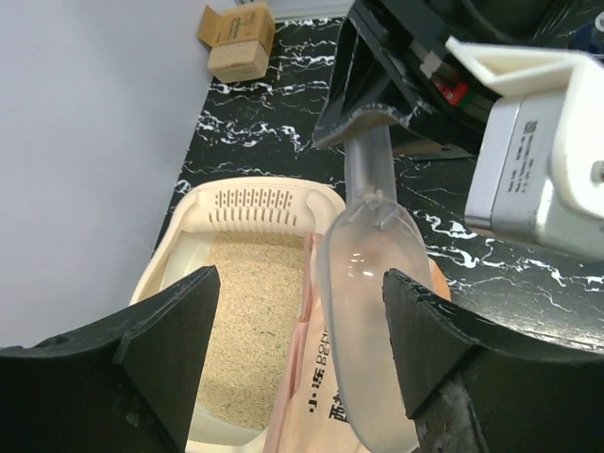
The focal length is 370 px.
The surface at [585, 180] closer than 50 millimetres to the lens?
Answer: No
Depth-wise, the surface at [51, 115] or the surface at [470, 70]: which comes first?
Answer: The surface at [470, 70]
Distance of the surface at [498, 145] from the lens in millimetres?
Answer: 103 millimetres
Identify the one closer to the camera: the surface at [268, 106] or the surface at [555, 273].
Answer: The surface at [555, 273]
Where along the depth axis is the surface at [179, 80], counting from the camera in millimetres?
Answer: 676 millimetres
